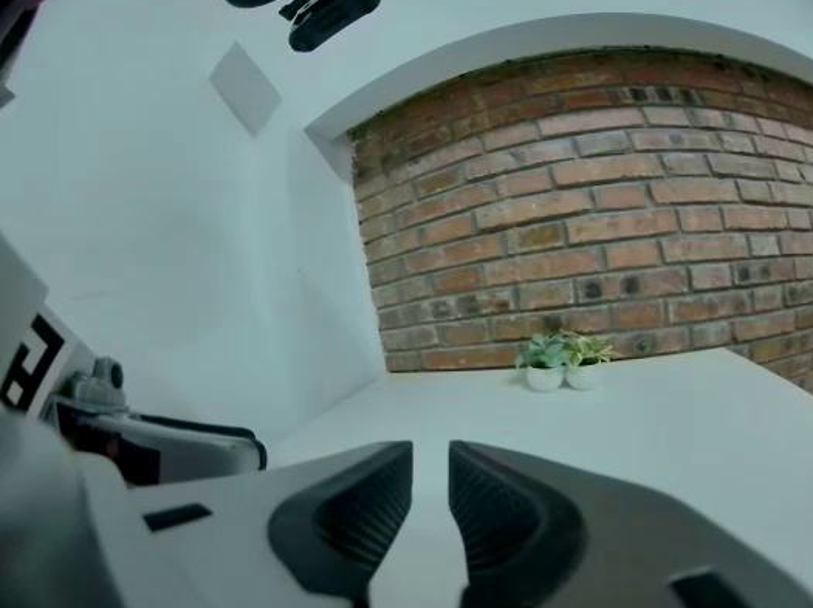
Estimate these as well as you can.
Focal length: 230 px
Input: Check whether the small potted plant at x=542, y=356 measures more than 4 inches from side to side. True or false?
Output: False
